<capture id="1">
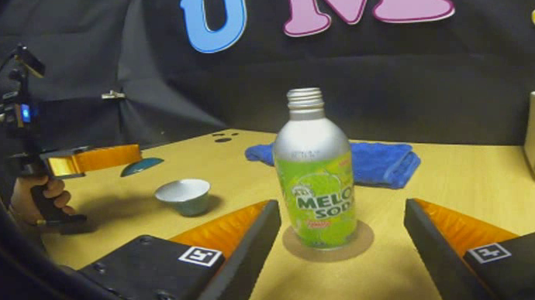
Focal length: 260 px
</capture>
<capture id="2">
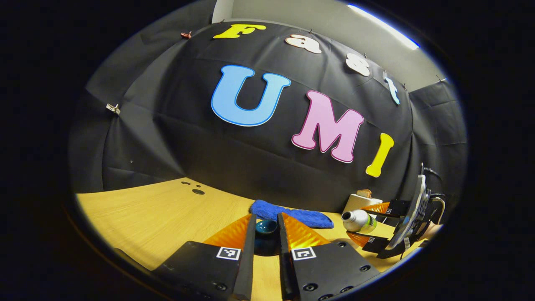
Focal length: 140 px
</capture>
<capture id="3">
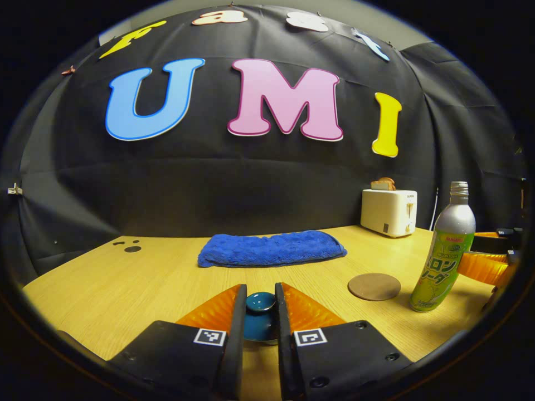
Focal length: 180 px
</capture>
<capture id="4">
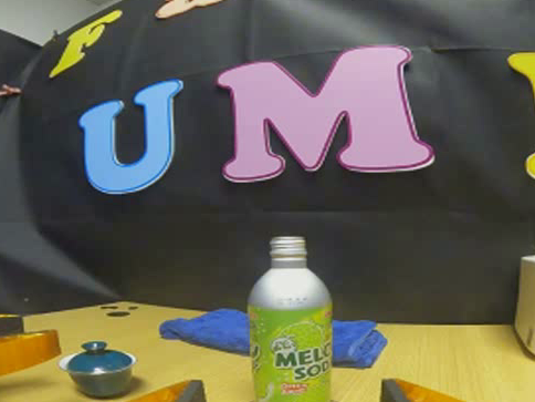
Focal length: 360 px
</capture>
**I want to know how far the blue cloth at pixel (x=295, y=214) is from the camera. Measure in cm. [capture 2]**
Close to 50 cm.

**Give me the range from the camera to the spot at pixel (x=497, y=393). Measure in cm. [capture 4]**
Roughly 22 cm from the viewpoint.

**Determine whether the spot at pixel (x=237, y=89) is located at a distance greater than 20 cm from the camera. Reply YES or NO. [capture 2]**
YES

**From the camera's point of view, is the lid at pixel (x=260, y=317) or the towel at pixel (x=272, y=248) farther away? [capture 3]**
The towel is the farther one.

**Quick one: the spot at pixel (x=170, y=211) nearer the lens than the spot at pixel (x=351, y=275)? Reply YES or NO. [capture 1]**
NO

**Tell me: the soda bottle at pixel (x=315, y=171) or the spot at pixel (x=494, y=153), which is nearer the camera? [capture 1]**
The soda bottle at pixel (x=315, y=171) is nearer the lens.

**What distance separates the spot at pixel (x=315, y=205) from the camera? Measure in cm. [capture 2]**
About 63 cm from the camera.

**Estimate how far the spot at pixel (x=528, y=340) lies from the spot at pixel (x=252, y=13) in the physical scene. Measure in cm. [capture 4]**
Estimated: 75 cm.

